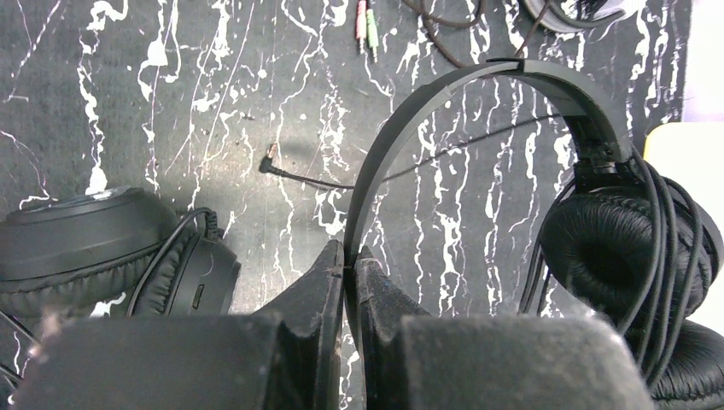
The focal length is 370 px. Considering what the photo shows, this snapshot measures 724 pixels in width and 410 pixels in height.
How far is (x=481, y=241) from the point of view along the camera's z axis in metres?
0.410

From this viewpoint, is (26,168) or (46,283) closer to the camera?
(46,283)

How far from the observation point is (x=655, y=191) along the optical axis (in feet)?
0.486

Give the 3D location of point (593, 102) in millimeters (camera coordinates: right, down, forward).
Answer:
(91, -41, 140)

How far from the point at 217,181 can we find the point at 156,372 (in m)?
0.293

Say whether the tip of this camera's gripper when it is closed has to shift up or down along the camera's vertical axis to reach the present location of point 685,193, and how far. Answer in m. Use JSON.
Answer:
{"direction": "up", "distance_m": 0.024}

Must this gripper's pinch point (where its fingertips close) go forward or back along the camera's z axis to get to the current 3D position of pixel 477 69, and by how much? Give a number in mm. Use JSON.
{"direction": "back", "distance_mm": 20}

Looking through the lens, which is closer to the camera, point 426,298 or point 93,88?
point 93,88

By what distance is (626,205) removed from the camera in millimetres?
156

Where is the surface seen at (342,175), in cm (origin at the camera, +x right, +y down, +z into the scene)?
(-1.2, -3.1, 34.5)

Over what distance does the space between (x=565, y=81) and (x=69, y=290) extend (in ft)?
0.814

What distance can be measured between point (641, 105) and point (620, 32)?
0.103 metres

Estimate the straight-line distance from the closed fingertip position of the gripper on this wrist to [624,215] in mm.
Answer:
118

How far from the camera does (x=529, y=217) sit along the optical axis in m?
0.435

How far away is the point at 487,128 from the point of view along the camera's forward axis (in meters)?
0.404

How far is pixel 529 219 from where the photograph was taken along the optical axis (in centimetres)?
43.5

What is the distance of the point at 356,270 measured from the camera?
123mm

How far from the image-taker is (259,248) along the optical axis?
0.321 metres

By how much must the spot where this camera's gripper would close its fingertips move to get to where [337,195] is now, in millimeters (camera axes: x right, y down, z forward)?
(-14, -30, 195)

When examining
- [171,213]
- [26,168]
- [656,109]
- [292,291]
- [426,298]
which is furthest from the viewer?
[656,109]

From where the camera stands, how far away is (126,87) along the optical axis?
0.276 metres

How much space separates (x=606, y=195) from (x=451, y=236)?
0.234 metres

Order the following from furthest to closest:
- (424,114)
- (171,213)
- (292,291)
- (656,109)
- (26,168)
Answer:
(656,109), (26,168), (171,213), (424,114), (292,291)

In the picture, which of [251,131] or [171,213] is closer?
[171,213]

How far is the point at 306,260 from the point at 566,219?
0.221m

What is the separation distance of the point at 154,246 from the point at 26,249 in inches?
2.25

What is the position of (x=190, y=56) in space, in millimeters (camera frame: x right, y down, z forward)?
(-131, -121, 292)
